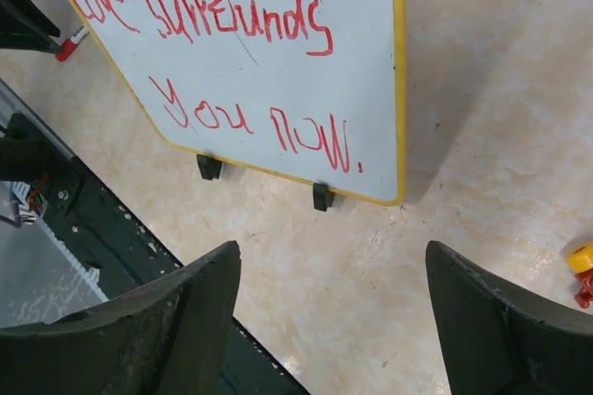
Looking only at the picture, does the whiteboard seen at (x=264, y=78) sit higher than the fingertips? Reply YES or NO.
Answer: YES.
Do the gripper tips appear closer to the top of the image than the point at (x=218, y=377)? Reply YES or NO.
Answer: YES.
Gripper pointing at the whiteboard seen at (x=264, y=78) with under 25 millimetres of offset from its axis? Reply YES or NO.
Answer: NO.
